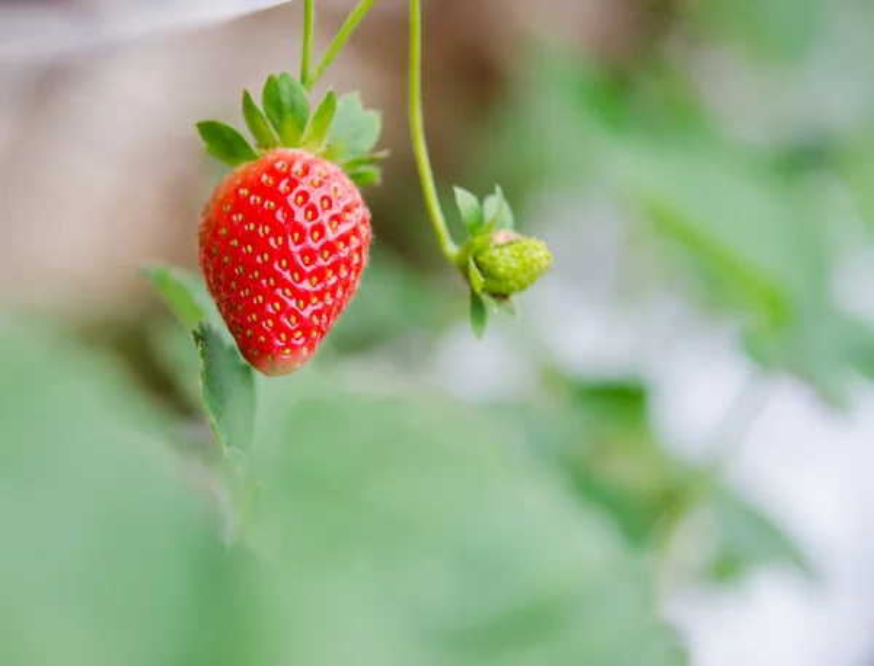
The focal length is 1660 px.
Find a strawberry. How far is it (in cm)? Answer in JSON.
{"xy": [289, 223], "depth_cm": 28.8}
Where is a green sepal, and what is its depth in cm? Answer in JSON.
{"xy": [286, 107], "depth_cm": 27.3}
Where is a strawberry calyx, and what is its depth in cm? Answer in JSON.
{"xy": [302, 128], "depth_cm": 28.0}
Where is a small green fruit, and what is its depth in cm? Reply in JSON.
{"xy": [512, 263], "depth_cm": 27.6}
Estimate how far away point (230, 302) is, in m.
0.28
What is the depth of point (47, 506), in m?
0.21
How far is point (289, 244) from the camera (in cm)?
28.7
